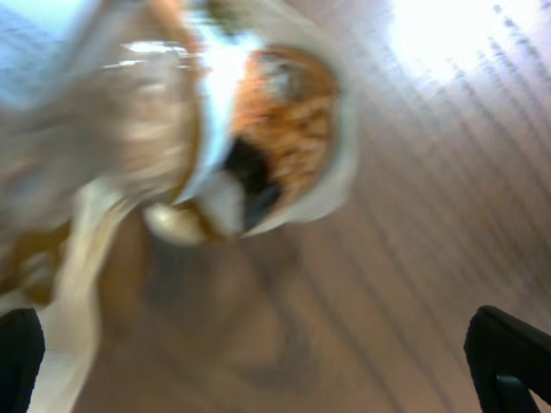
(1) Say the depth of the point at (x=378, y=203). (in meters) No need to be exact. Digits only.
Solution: 0.15
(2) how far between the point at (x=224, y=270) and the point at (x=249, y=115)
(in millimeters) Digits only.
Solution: 81
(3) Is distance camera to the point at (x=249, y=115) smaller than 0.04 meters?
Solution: No
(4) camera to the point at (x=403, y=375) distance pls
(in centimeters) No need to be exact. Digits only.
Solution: 19
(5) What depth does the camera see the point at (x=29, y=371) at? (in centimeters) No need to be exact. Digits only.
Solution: 9
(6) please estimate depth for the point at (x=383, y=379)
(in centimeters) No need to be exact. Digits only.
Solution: 19
